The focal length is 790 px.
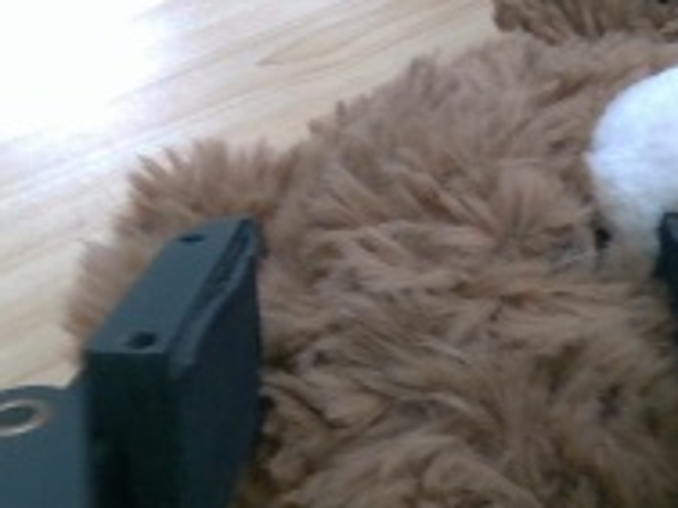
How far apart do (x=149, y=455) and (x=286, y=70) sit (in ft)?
0.682

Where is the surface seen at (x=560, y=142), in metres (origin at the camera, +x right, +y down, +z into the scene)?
(0.033, -0.016, 0.114)

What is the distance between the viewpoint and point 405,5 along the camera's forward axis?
29.7 cm

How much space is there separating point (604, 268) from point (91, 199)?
0.163 meters

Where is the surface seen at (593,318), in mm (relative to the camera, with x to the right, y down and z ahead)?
(32, 8, 95)

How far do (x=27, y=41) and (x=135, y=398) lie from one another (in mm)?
225

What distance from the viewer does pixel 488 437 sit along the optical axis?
0.299 feet

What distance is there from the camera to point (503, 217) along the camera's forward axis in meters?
0.104

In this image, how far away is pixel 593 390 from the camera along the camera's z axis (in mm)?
91

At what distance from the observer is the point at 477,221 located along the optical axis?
0.105 m

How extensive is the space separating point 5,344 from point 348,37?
0.509ft

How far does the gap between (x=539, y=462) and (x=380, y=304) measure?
28mm

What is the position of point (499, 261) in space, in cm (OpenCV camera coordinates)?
(2.1, 0.1, 10.2)

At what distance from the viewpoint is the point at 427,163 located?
0.369 feet

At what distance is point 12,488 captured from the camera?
64mm

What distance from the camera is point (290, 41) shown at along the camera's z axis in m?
0.278

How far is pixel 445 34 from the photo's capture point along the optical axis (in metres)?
0.287

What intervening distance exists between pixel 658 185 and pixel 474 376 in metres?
0.037
